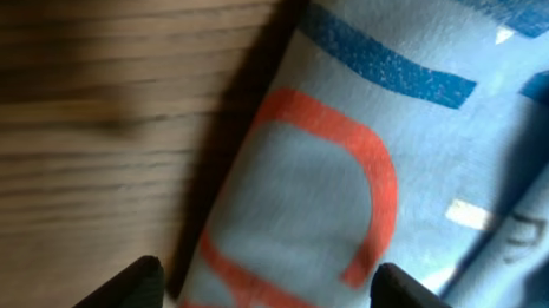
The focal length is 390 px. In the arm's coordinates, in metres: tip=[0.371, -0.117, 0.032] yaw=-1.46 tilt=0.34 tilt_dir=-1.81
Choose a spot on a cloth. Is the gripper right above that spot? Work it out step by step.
Cloth: at (462, 5)
Going straight down, the gripper lands at: (248, 230)
Error right in the image ≈ 0.050 m
Error up in the image ≈ 0.060 m
Image right, in the arm's axes = (cos(yaw), sin(yaw)) = (cos(-1.46), sin(-1.46)) = (0.111, -0.994)
Image up, in the arm's axes = (-sin(yaw), cos(yaw)) = (0.994, 0.111)
Move = error right × image right + error up × image up = 0.050 × (0.111, -0.994) + 0.060 × (0.994, 0.111) = (0.065, -0.043) m
Target = tip + move = (0.371, -0.117) + (0.065, -0.043) = (0.436, -0.160) m
Distance to move = √(0.065² + (-0.043)²) = 0.078 m
Lined up (within 0.02 m)? 0.078 ≥ 0.02, so no
